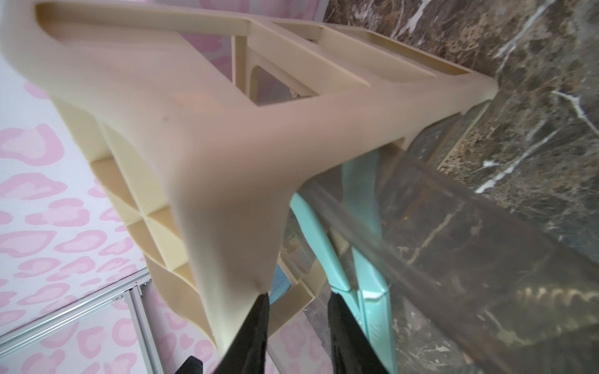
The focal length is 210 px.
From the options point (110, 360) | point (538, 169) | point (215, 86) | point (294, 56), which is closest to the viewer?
point (215, 86)

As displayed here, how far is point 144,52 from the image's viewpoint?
0.287 ft

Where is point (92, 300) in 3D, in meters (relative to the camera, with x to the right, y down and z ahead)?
(-0.530, 0.271, 0.541)

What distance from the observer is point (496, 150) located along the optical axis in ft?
0.65

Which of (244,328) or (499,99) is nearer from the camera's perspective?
(244,328)

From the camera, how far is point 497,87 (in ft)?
0.58

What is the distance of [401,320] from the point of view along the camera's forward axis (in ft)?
1.17

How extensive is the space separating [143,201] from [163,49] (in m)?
0.06

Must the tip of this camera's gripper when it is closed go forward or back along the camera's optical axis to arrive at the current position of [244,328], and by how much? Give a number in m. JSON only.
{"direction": "back", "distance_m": 0.023}

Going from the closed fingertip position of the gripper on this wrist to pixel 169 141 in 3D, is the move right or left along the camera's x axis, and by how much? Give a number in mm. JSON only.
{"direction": "left", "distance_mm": 29}

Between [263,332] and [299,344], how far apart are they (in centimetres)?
72.1

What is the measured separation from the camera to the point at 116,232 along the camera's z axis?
441mm

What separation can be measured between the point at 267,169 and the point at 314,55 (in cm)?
8.8

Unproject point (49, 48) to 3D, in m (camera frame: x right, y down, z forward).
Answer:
(-0.074, -0.039, 0.063)

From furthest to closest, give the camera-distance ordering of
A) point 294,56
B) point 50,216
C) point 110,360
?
point 110,360
point 50,216
point 294,56

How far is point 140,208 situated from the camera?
94 millimetres

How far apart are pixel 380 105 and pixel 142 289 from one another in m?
0.78

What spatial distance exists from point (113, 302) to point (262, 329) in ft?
2.43

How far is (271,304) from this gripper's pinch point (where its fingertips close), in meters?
0.13

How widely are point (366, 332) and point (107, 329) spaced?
0.72 m

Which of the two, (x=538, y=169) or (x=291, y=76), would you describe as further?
(x=538, y=169)

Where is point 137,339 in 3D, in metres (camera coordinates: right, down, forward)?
(-0.423, 0.374, 0.553)

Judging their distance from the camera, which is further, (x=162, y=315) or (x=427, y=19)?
(x=162, y=315)

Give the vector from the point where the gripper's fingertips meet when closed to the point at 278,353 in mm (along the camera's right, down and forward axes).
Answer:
(-57, 422, 544)

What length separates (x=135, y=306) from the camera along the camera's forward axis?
22.49 inches

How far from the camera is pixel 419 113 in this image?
0.09m

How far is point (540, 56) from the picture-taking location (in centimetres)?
16.1
